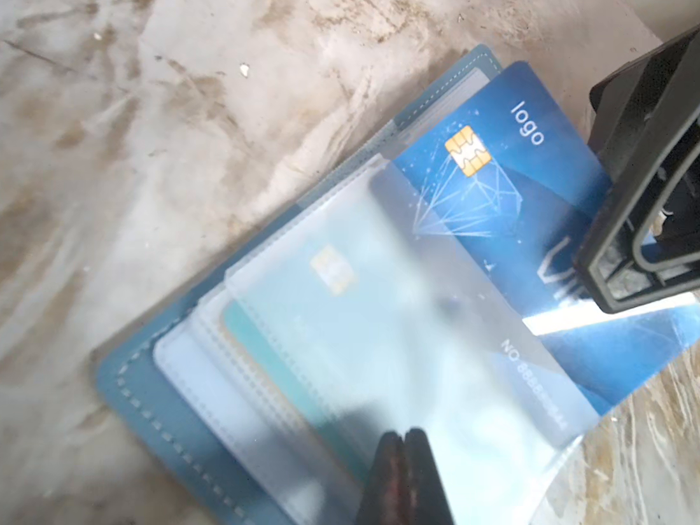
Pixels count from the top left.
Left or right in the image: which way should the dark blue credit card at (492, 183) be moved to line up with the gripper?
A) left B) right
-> A) left
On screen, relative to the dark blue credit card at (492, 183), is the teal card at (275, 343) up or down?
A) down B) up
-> A) down
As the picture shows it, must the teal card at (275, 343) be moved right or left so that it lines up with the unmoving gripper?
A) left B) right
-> B) right
